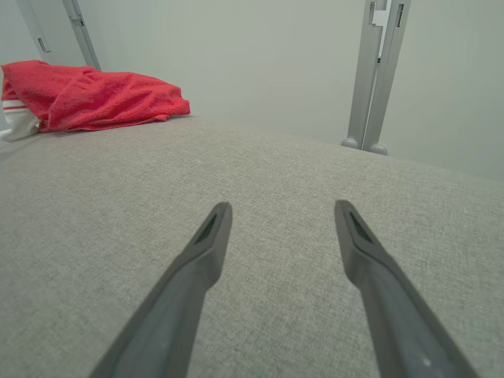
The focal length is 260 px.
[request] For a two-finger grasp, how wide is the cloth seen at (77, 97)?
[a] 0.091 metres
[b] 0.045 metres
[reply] [a] 0.091 metres
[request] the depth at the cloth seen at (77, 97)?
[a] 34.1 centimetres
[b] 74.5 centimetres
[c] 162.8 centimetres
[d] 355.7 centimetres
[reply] [a] 34.1 centimetres
